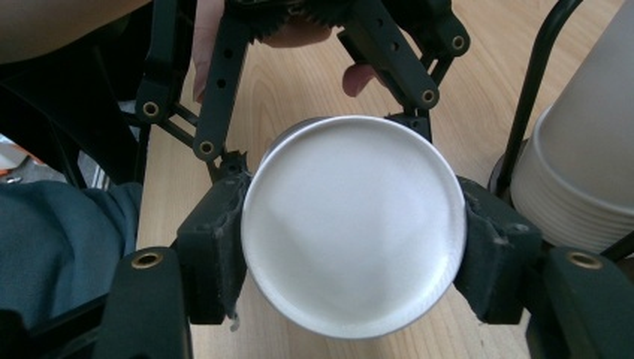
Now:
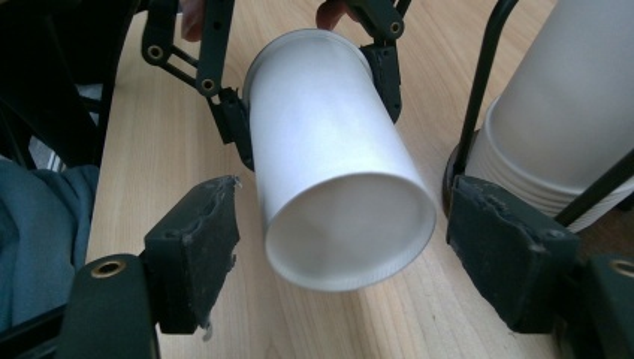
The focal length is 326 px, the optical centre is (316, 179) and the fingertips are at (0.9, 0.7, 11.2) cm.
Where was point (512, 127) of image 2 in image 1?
[563, 141]
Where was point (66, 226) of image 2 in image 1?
[114, 246]
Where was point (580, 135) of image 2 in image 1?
out of view
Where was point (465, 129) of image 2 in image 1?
[511, 143]
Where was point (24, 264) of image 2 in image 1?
[79, 284]
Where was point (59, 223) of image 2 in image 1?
[108, 243]
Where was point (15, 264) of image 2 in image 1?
[72, 284]
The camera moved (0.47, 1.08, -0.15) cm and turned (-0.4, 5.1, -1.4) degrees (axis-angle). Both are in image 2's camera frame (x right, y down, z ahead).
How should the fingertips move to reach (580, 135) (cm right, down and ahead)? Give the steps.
Match in image 1: out of view, so can't triangulate
Depth by eye ≈ 12.7 cm
Right of the camera = (x − centre x) × depth ÷ focal length = (580 − 316) × 12.7 ÷ 326 = 10.3 cm
Down from the camera = (y − centre y) × depth ÷ focal length = (135 − 179) × 12.7 ÷ 326 = -1.7 cm
From the fingertips = (right, down, depth) − fingertips = (10.3, -1.7, 12.7) − (0.9, 0.7, 11.2) = (9.4, -2.4, 1.5) cm
Between the fingers? no
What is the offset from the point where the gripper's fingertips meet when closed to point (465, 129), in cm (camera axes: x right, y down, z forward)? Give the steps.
Match in image 1: (511, 143)
Lens distortion: small
With the camera's turn undone = (511, 143) rotated by (0.4, -5.1, 1.4) degrees = (474, 147)
Parallax in y = 147 − 129 = 18 px
Pixels from centre = 147 − 179 = -32 px
Depth = (focal length × move down − pixels from centre × move ahead) ÷ parallax = (326 × 1.08 − (-32) × (-0.15)) ÷ 18 = (352.08 − 4.8) ÷ 18 = 347.28 ÷ 18 = 19.3 cm
Right of the camera = (x − centre x) × depth ÷ focal length = (465 − 316) × 19.3 ÷ 326 = 8.8 cm
Down from the camera = (y − centre y) × depth ÷ focal length = (129 − 179) × 19.3 ÷ 326 = -3.0 cm
From the fingertips = (right, down, depth) − fingertips = (8.8, -3.0, 19.3) − (0.9, 0.7, 11.2) = (7.9, -3.7, 8.1) cm
Between the fingers? no
